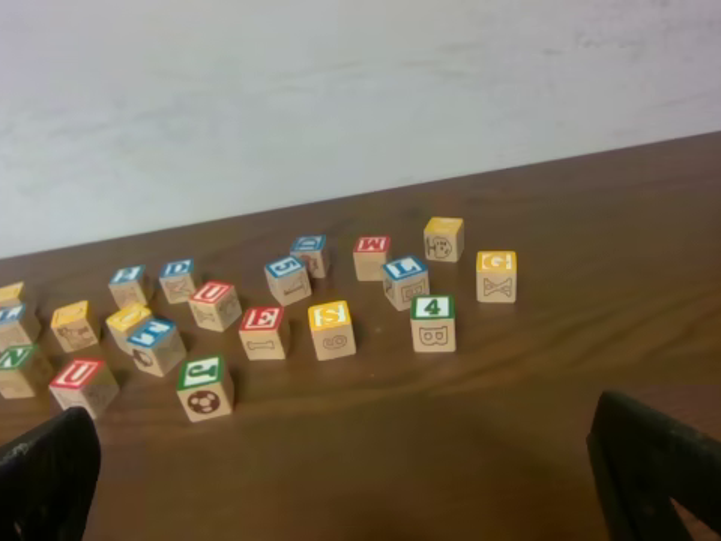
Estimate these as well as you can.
Is it the case that pixel (443, 486) is closer to the camera than pixel (71, 329)?
A. Yes
B. No
A
If I'm looking through this camera, how far away is pixel (92, 193)?
A. 58.3 centimetres
B. 118.7 centimetres
C. 28.6 centimetres
D. 241.8 centimetres
A
Which is closer to the camera if you compare pixel (209, 379) and pixel (3, 490)?
A. pixel (3, 490)
B. pixel (209, 379)
A
ok so pixel (275, 459) and pixel (419, 334), which one is further away from the camera in this shot
A. pixel (419, 334)
B. pixel (275, 459)
A
Pixel (443, 486) to pixel (209, 379), how far?
A. 8.0 centimetres
B. 16.2 centimetres
C. 66.2 centimetres
D. 32.7 centimetres
B
Find the distance between pixel (71, 329) and pixel (92, 193).
A. 47.4 centimetres
B. 24.5 centimetres
B
